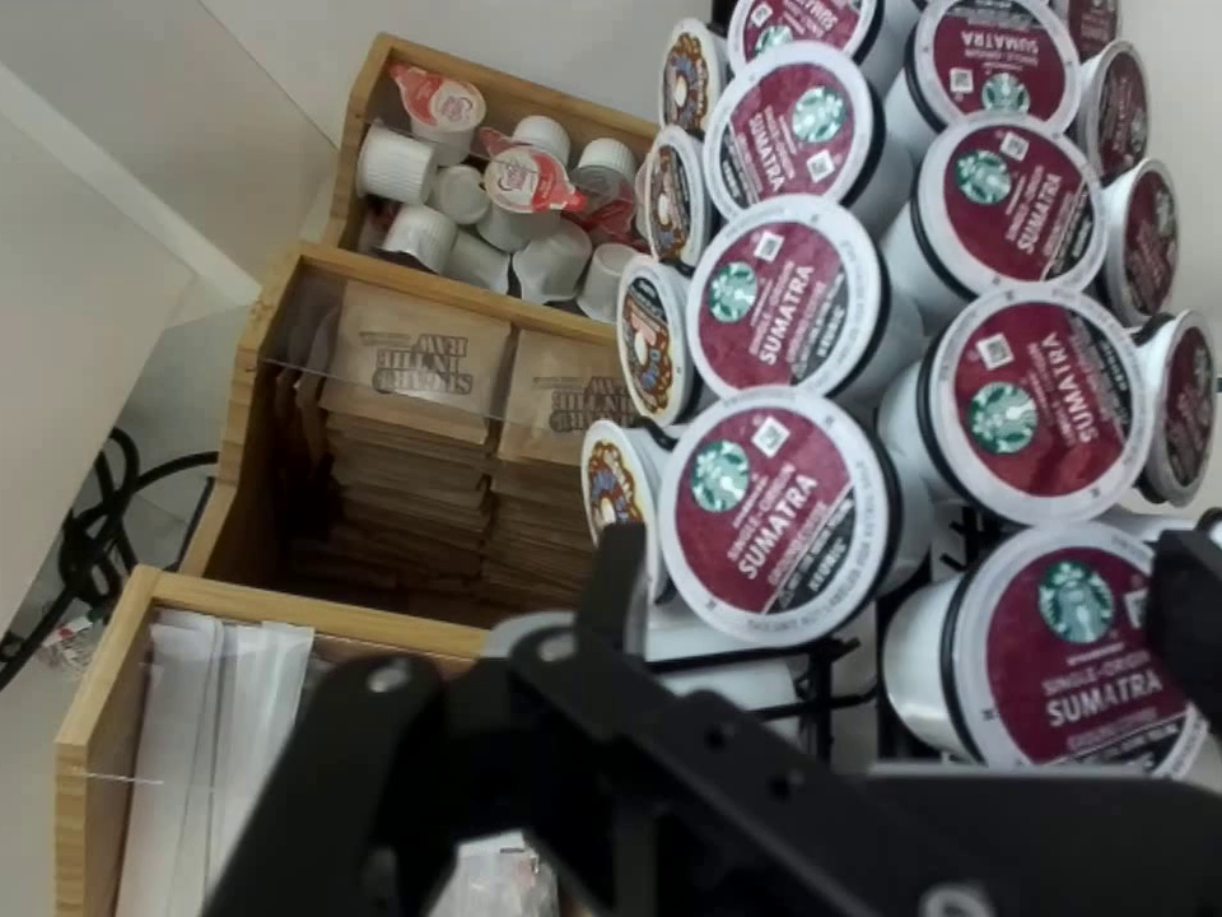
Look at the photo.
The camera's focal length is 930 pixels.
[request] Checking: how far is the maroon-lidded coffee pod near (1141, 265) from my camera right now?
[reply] Close to 22.6 cm.
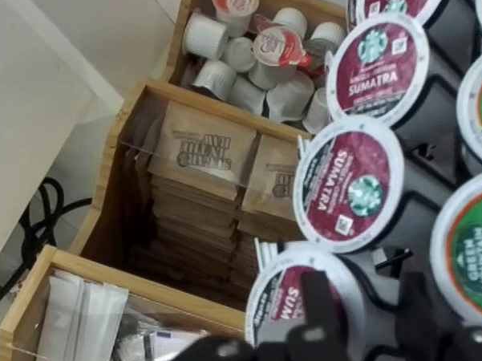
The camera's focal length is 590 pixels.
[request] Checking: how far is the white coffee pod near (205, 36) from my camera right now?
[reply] Close to 45.2 cm.
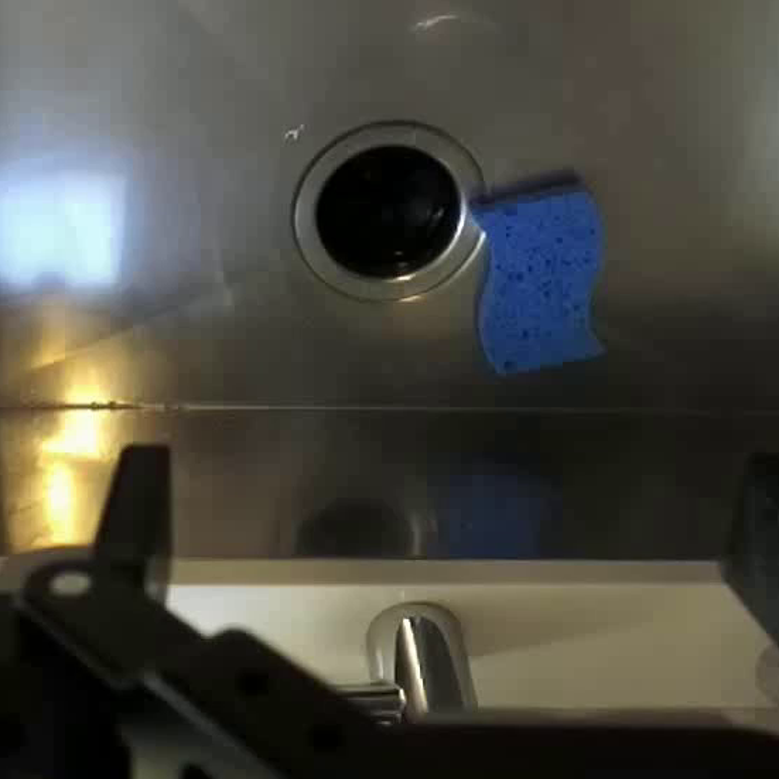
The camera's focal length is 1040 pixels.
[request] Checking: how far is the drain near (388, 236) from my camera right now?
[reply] Close to 61.9 cm.
